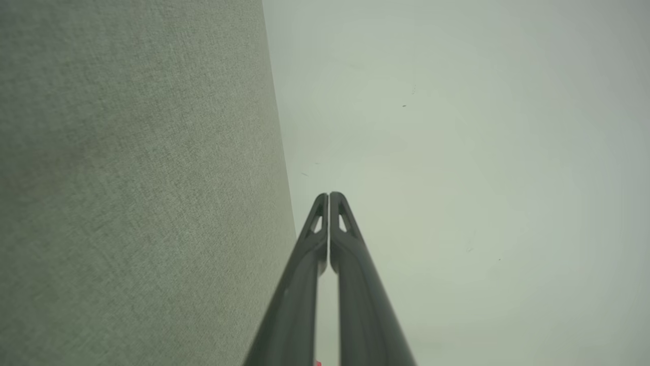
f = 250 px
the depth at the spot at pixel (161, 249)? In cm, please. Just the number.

17.2

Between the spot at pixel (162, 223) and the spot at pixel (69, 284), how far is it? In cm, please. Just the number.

6.3

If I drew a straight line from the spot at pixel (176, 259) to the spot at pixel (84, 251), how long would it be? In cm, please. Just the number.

6.8

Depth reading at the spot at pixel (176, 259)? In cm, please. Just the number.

18.7

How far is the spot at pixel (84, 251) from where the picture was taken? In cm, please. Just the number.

12.3

